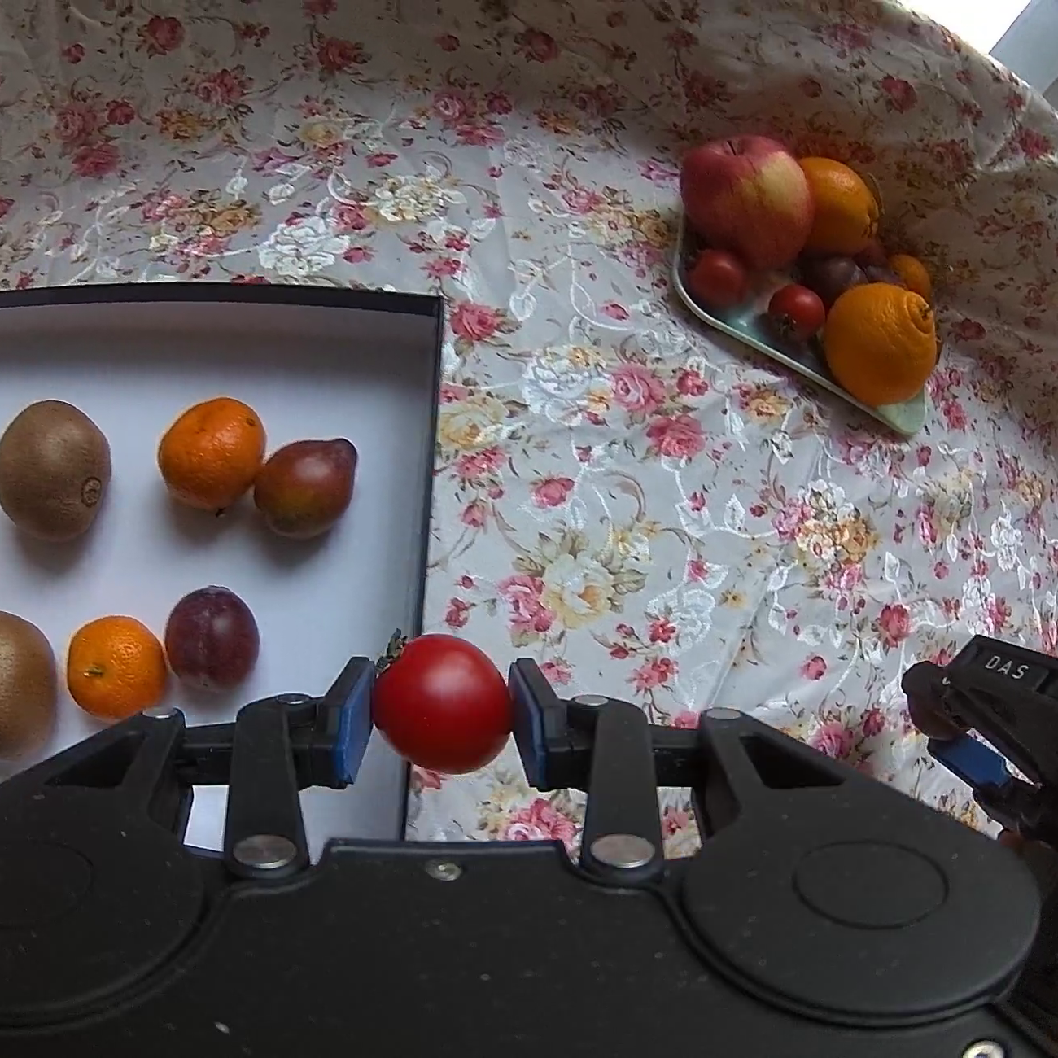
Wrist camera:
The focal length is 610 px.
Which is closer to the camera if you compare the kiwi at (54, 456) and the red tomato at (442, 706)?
The red tomato is closer.
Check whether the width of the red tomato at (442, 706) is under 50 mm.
yes
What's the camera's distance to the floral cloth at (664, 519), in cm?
Around 25.4 cm.
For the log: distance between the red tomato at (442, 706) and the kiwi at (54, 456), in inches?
Somewhere around 6.6 in.
